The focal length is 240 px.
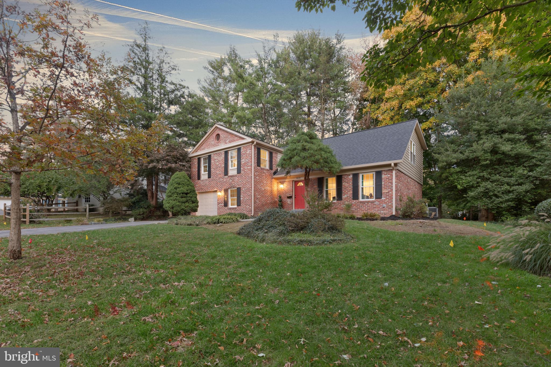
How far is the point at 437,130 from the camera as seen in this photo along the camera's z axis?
19.7m

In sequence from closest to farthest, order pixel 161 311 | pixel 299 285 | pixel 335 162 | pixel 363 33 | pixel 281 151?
pixel 161 311, pixel 299 285, pixel 335 162, pixel 281 151, pixel 363 33

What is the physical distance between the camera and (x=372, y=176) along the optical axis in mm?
13930

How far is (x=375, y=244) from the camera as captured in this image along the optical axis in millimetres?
7047

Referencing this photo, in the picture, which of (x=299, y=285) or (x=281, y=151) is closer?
(x=299, y=285)

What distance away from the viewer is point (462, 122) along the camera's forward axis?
15977 millimetres

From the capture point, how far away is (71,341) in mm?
2916

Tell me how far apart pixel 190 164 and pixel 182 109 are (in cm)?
665

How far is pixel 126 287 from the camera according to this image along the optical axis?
174 inches

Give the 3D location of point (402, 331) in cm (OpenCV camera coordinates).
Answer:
(168, 196, 323)

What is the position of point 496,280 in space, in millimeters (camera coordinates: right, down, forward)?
(4025, 1776, 4453)

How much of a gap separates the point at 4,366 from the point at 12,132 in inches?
139

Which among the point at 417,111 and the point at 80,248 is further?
the point at 417,111

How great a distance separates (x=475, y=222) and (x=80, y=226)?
2117 centimetres

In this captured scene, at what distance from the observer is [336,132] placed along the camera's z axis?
26969mm

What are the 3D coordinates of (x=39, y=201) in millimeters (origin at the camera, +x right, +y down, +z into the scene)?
(-19125, 1485, 19828)

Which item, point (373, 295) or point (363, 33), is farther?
point (363, 33)

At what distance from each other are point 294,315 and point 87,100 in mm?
6386

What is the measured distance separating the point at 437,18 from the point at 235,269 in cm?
617

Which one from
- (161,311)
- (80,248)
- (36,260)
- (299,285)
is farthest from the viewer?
(80,248)

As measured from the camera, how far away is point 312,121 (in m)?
27.2

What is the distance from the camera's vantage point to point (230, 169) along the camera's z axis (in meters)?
17.3

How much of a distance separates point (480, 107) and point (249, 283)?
1844cm
